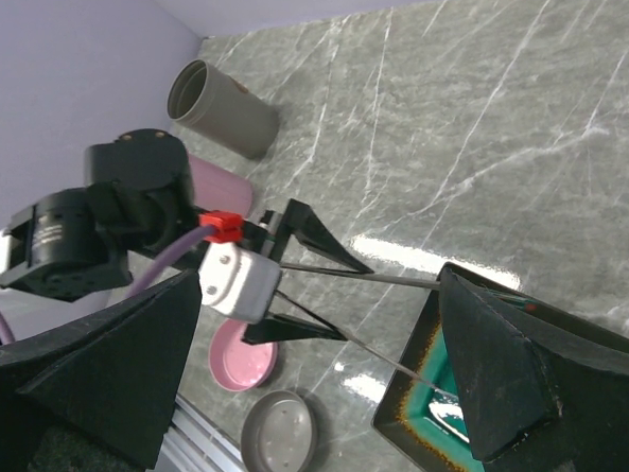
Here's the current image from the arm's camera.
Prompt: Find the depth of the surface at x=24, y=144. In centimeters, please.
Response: 81 cm.

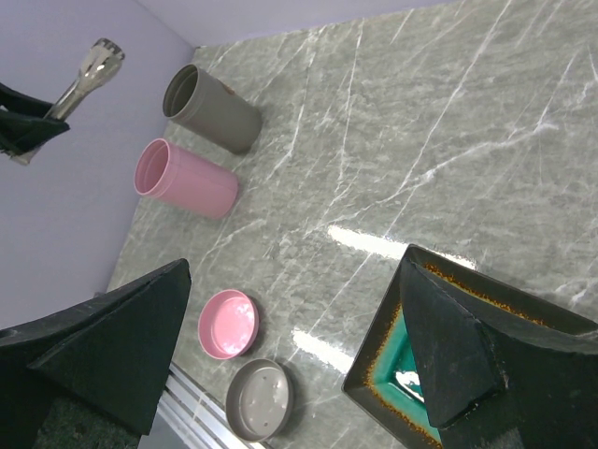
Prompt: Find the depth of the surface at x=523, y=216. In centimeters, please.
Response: 41 cm.

